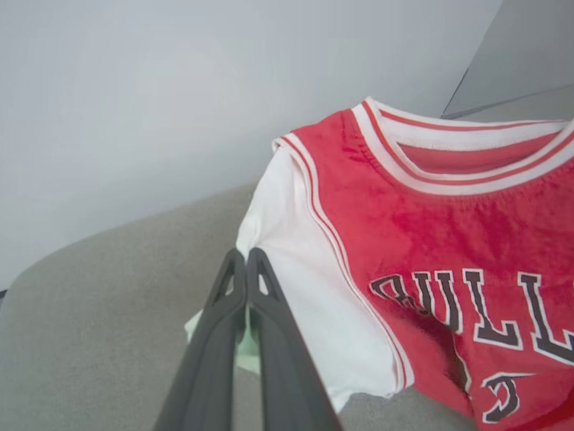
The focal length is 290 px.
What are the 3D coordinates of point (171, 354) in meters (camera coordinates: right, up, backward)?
(-0.122, -0.147, -0.302)

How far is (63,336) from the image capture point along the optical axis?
31.2cm

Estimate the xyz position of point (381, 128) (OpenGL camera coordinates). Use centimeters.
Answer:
(7.1, 6.6, -23.3)

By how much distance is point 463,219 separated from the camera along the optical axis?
25.0 cm

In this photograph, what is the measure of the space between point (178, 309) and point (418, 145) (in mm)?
290

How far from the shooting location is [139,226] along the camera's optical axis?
1.267ft

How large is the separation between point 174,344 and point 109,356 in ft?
0.241

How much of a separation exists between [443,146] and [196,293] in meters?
0.284

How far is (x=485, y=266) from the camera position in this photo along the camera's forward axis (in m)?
0.244

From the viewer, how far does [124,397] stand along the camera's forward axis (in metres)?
0.282

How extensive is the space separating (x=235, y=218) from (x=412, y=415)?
0.895 ft

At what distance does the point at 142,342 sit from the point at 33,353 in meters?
0.133

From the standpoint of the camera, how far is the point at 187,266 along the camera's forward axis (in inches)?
13.97

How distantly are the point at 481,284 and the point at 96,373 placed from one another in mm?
371

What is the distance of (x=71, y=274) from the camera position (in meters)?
0.350

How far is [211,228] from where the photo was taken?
0.384 meters

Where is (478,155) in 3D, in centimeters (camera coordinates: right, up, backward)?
(14.9, 4.7, -24.8)

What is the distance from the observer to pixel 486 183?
246 mm
